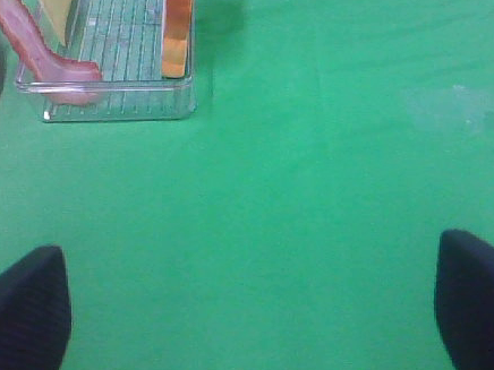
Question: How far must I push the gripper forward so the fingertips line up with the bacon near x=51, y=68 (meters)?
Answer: About 0.341 m.

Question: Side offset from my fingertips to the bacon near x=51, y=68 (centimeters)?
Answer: Left by 14.6 cm.

